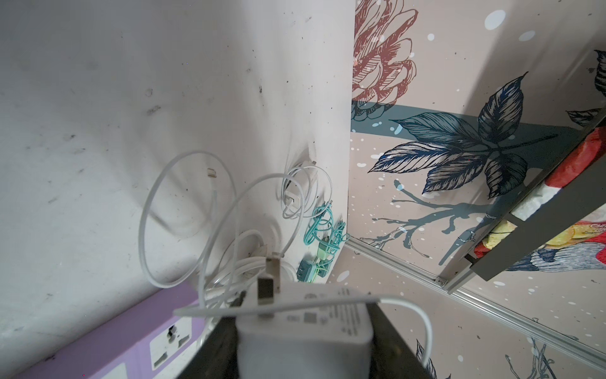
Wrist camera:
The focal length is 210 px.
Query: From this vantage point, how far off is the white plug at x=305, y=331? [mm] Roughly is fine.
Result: About 71 mm.
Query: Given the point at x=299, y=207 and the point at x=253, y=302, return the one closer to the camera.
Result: The point at x=253, y=302.
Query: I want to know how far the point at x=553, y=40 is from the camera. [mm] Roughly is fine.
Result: About 305 mm.
